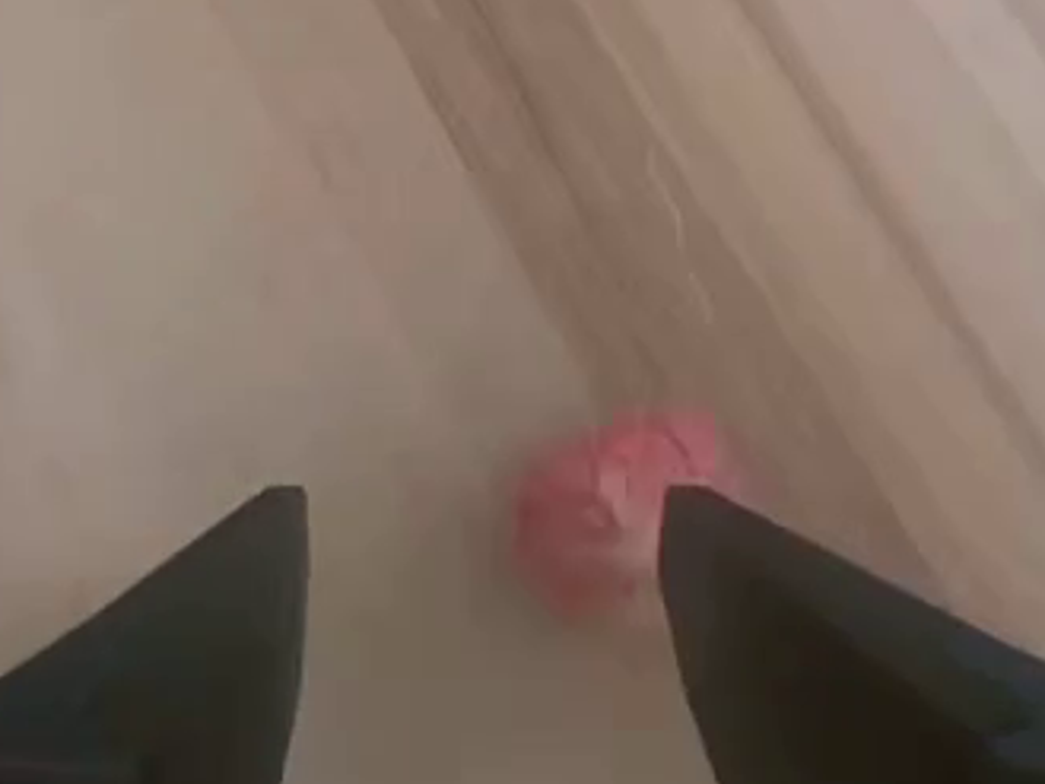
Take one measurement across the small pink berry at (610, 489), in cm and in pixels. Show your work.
True size ≈ 2.8 cm
Edges: (544, 595), (661, 410)
Apparent size = √((661 − 544)² + (595 − 410)²) = 219 px
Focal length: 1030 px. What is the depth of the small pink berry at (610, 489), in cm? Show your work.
Depth = focal length × true size / apparent size = 1030 × 2.8 / 219 = 13.2 cm
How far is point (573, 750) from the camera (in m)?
0.13
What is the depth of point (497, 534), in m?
0.14
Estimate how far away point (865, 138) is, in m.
0.15
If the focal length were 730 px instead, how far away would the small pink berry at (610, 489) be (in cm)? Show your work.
Depth = focal length × true size / apparent size = 730 × 2.8 / 219 = 9.3 cm
